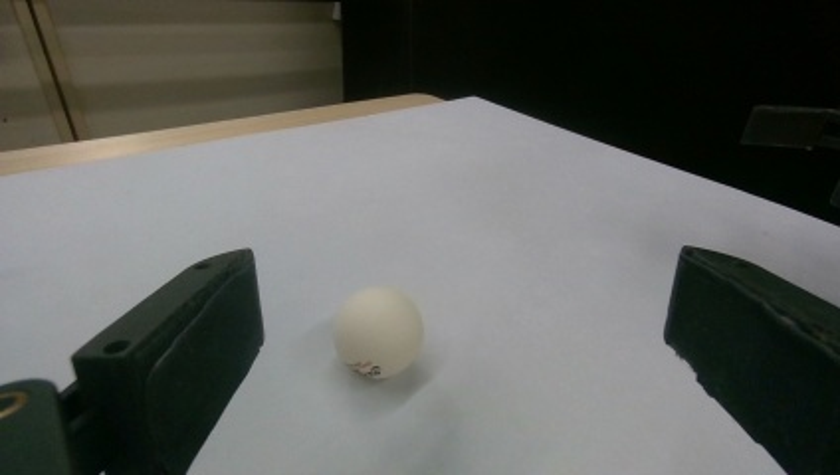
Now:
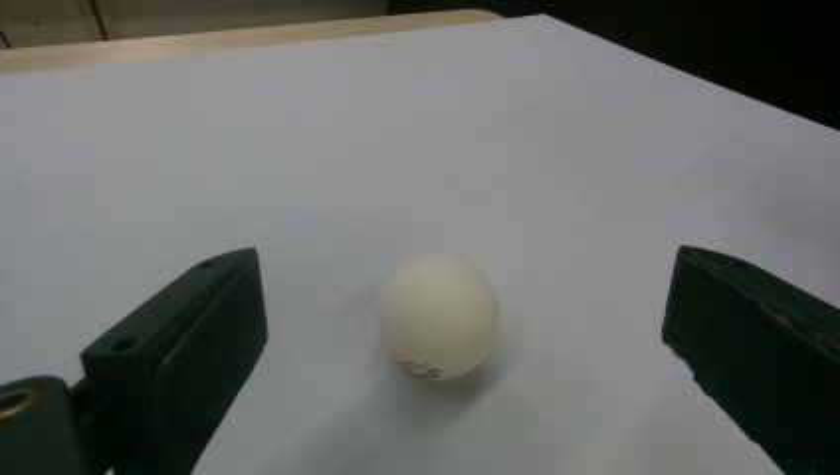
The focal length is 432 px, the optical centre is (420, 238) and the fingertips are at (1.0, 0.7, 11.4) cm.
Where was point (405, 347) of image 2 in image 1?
[353, 353]
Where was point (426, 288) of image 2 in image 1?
[367, 309]
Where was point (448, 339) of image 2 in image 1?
[384, 343]
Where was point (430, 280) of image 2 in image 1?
[370, 303]
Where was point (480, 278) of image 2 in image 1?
[410, 303]
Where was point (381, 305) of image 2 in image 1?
[335, 328]
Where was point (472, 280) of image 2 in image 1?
[403, 303]
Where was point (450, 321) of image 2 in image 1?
[385, 330]
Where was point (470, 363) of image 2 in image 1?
[403, 363]
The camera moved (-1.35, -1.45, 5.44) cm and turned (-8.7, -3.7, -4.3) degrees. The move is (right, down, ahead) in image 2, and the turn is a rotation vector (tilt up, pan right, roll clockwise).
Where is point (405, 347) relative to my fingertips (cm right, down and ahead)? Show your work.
In image 1: (353, 353)
Lens distortion: small
Corrected for the turn = (353, 353) rotated by (8.7, 3.7, 4.3) degrees = (377, 280)
Shift in y = 280 − 347 = -67 px
Pixels from centre = 280 − 238 = 42 px
Depth = (focal length × move down − pixels from centre × move ahead) / shift = (432 × (-1.45) − 42 × 5.44) / (-67) = (-626.4 − 228.48) / (-67) = -854.88 / (-67) = 12.8 cm
Right of the camera = (x − centre x) × depth / focal length = (405 − 420) × 12.8 / 432 = -0.4 cm
Down from the camera = (y − centre y) × depth / focal length = (347 − 238) × 12.8 / 432 = 3.2 cm
Offset = (right, down, depth) − fingertips = (-0.4, 3.2, 12.8) − (1.0, 0.7, 11.4) = (-1.4, 2.5, 1.4) cm
Between the fingers? no
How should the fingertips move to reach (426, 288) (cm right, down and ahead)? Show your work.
In image 1: (367, 309)
Lens distortion: small
Corrected for the turn = (367, 309) rotated by (8.7, 3.7, 4.3) degrees = (393, 240)
Shift in y = 240 − 288 = -48 px
Pixels from centre = 240 − 238 = 2 px
Depth = (focal length × move down − pixels from centre × move ahead) / shift = (432 × (-1.45) − 2 × 5.44) / (-48) = (-626.4 − 10.88) / (-48) = -637.28 / (-48) = 13.3 cm
Right of the camera = (x − centre x) × depth / focal length = (426 − 420) × 13.3 / 432 = 0.2 cm
Down from the camera = (y − centre y) × depth / focal length = (288 − 238) × 13.3 / 432 = 1.5 cm
Offset = (right, down, depth) − fingertips = (0.2, 1.5, 13.3) − (1.0, 0.7, 11.4) = (-0.8, 0.8, 1.9) cm
Between the fingers? no
